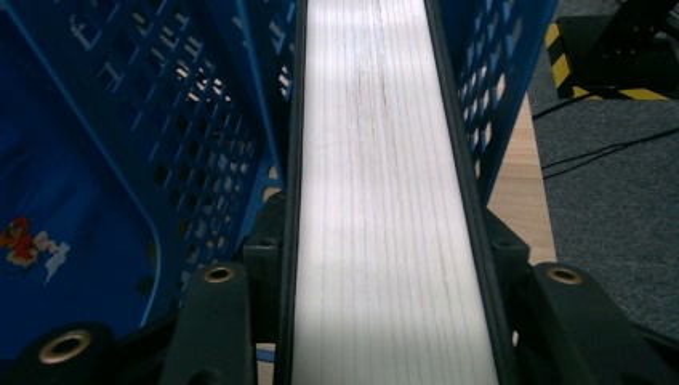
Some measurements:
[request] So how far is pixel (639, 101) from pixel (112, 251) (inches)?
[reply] 52.6 inches
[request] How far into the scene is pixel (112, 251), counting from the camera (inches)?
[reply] 8.0 inches
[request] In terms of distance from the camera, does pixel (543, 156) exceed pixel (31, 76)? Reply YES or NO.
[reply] YES
